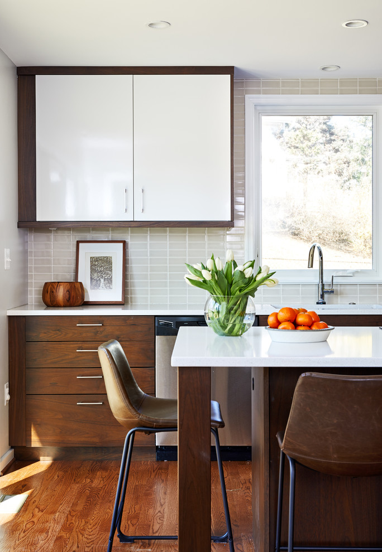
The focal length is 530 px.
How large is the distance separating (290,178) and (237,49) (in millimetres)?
1046

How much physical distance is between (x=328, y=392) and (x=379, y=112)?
298 centimetres

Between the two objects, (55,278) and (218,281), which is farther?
(55,278)

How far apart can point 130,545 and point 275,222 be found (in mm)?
2415

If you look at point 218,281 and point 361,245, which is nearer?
point 218,281

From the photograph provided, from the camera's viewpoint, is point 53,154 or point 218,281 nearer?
point 218,281

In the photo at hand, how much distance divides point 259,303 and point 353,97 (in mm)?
1623

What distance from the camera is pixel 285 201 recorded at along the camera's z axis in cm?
394

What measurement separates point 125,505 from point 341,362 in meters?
1.55

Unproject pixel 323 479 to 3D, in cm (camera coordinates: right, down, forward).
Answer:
(50, 78, 204)

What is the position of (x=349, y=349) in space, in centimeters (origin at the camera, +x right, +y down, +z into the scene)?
(55, 26, 186)

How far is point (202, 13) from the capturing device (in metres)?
2.76

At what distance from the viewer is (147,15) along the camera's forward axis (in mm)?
2777

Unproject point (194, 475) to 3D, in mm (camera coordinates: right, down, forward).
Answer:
(10, 670, 1790)

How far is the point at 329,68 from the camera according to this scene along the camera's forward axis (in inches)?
142

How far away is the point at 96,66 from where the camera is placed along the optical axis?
354 cm

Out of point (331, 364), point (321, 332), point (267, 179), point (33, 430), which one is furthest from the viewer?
point (267, 179)

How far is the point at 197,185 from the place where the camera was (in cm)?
357

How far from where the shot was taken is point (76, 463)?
3.31 metres

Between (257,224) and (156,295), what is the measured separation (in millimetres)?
904

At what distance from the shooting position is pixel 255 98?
383 centimetres

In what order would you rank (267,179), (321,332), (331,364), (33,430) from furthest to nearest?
1. (267,179)
2. (33,430)
3. (321,332)
4. (331,364)

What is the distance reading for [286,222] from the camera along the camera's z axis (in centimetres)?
394
